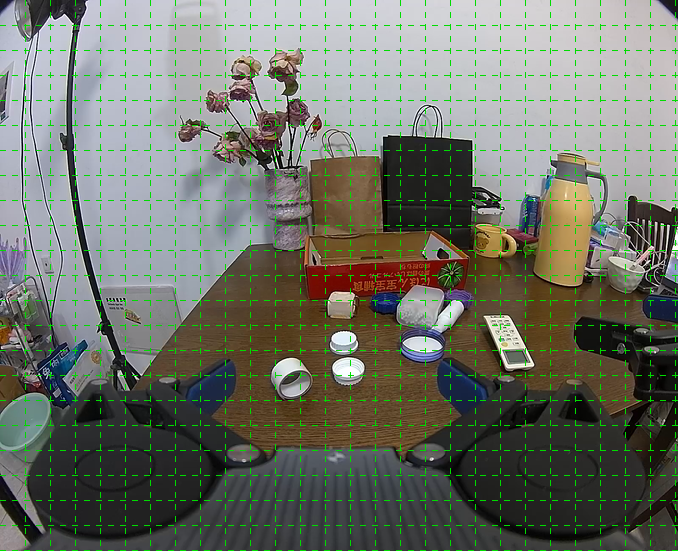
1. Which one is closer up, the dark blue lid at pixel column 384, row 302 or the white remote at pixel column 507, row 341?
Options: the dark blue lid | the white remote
the white remote
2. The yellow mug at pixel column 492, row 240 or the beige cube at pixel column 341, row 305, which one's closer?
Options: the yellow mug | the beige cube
the beige cube
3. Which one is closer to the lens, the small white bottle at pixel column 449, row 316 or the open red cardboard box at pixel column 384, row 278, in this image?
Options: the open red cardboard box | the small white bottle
the small white bottle
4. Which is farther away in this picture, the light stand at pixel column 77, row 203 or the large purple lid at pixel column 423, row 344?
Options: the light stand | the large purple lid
the light stand
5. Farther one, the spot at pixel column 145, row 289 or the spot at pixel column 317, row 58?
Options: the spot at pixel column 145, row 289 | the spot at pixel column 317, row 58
the spot at pixel column 145, row 289
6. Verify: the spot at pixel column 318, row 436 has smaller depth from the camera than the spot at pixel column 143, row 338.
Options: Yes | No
Yes
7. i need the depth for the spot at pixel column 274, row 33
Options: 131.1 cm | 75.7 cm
75.7 cm
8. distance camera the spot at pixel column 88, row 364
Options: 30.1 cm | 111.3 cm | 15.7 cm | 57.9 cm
111.3 cm
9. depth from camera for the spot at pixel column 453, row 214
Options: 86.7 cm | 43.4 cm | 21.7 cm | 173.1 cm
86.7 cm
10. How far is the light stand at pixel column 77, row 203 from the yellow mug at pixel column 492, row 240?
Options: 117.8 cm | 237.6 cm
117.8 cm
